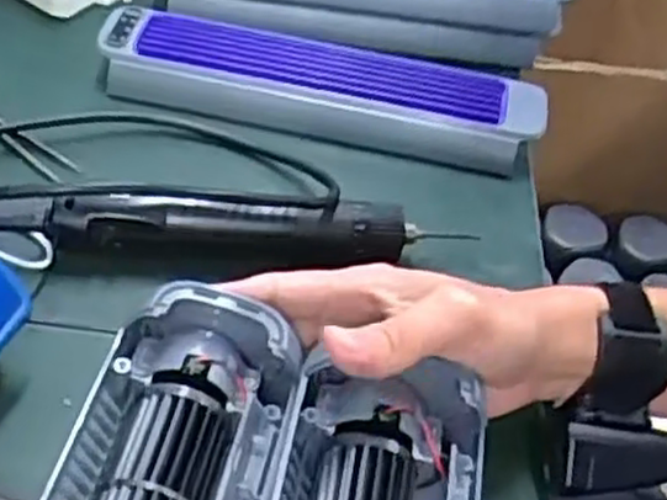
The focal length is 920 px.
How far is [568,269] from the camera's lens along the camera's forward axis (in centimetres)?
117.8

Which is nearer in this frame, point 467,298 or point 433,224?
point 467,298

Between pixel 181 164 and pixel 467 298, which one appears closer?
pixel 467 298

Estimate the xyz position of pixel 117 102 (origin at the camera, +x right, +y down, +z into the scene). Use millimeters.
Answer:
(-145, -99, 610)

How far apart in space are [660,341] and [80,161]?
355 millimetres

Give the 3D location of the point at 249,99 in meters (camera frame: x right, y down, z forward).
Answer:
(-0.056, -0.102, 0.614)

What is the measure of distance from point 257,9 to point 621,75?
550 millimetres

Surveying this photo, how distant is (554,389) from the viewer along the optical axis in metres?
0.458

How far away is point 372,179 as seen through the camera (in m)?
0.600

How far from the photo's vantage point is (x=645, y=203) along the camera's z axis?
3.881ft

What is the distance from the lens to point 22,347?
48.4 cm

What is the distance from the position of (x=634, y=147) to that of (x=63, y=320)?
82.8 centimetres

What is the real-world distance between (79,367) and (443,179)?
0.262 m

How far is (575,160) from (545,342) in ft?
2.480

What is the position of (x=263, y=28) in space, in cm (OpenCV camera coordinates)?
(-5.0, -15.8, 65.1)

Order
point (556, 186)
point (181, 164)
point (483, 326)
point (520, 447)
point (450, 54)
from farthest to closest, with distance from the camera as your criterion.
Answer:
1. point (556, 186)
2. point (450, 54)
3. point (181, 164)
4. point (520, 447)
5. point (483, 326)

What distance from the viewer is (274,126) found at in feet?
1.997

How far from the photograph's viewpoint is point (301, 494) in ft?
1.342

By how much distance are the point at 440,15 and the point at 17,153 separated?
0.311 meters

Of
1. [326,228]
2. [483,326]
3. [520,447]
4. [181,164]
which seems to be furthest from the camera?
[181,164]

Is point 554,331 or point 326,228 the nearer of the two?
point 554,331

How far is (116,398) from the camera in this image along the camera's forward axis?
16.43 inches

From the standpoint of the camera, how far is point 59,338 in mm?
490
